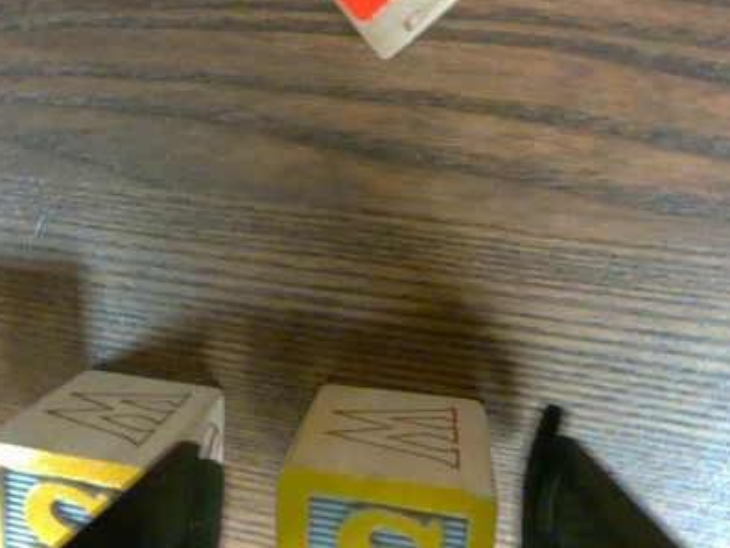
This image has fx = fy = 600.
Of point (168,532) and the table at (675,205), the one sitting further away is the table at (675,205).
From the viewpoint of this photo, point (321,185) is 108mm away.
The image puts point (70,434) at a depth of 91mm.
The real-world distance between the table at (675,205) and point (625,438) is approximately 42mm.
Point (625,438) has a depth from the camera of 109mm.
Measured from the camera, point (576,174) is 102mm away.
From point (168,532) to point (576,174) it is 82mm.
